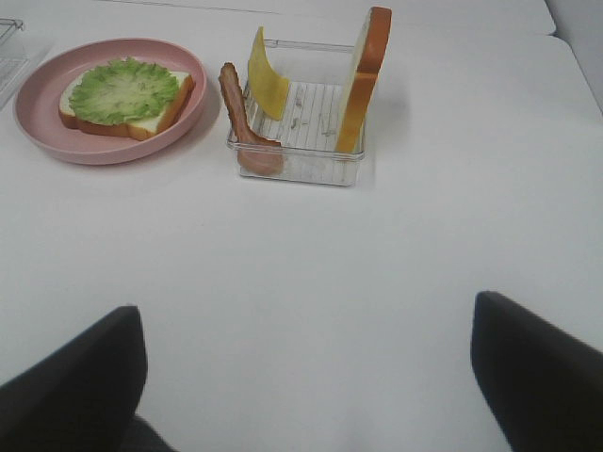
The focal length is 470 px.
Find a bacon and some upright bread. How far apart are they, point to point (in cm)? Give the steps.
Bacon: pixel (241, 122), depth ≈ 45.5 cm
Upright bread: pixel (363, 81), depth ≈ 42.7 cm
Offset across the image ≈ 11.8 cm
Depth offset = 45.5 - 42.7 = 2.8 cm
Straight-line distance = √(offset across the image² + depth offset²) = √(11.8² + 2.8²) = 12.1 cm
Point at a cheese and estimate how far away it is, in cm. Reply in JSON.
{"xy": [266, 81], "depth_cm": 54.3}
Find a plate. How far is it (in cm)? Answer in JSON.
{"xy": [113, 158], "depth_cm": 47.5}
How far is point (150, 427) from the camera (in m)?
0.332
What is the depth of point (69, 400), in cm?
8.4
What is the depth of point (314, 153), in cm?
44.6
